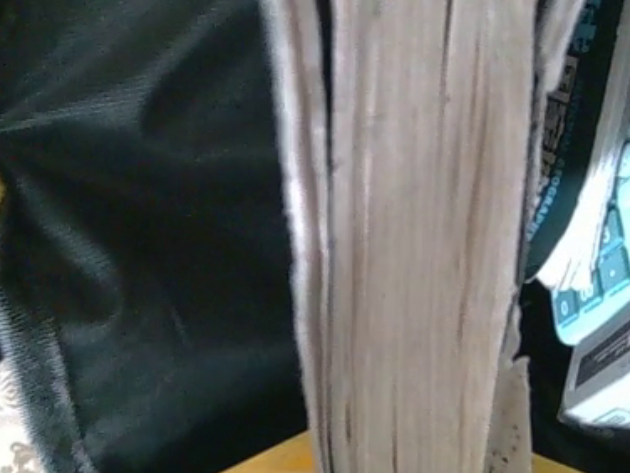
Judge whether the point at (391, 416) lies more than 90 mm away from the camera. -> no
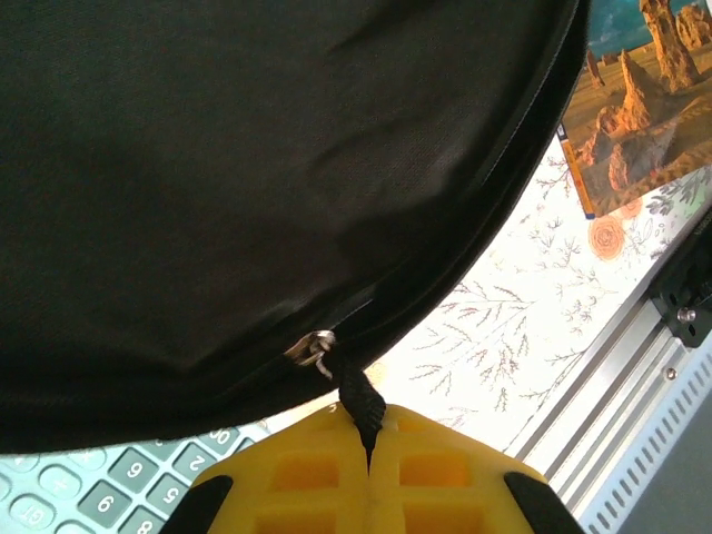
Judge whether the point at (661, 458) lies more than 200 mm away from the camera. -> yes
